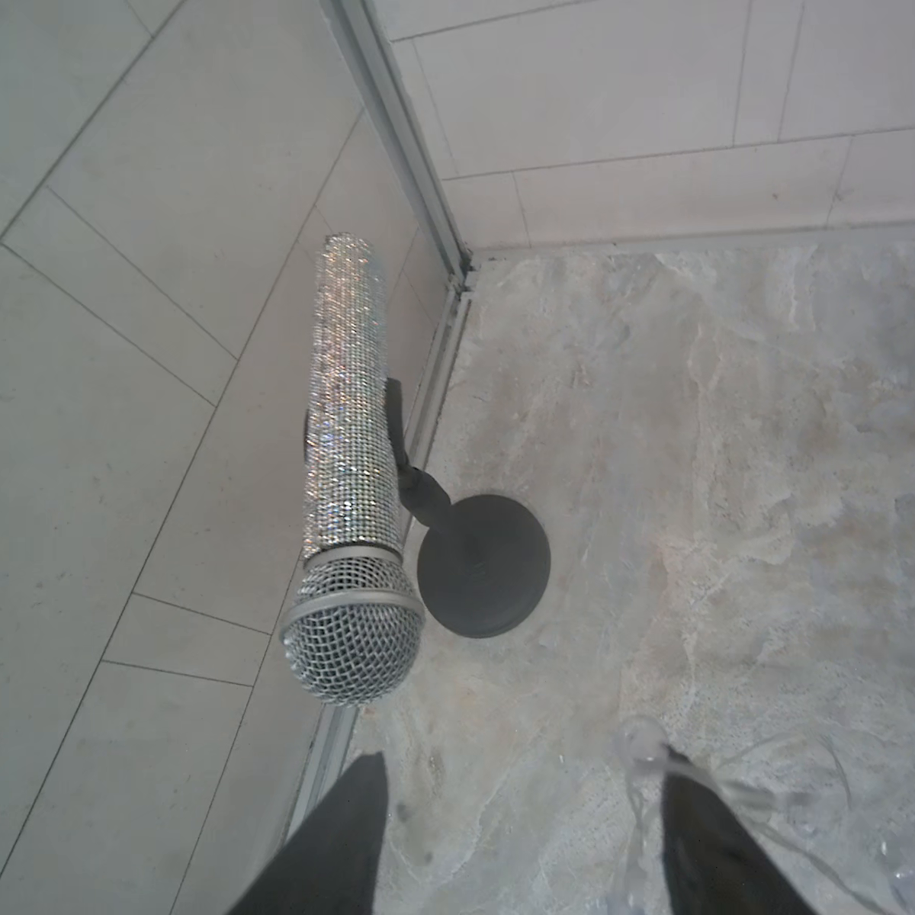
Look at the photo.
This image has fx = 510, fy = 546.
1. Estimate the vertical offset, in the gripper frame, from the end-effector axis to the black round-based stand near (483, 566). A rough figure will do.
Down: 0.16 m.
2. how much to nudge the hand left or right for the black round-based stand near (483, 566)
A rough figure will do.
Left: 0.04 m.
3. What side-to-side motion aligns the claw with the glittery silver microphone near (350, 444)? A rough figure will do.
Left: 0.08 m.
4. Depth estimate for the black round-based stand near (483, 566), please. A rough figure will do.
0.43 m.
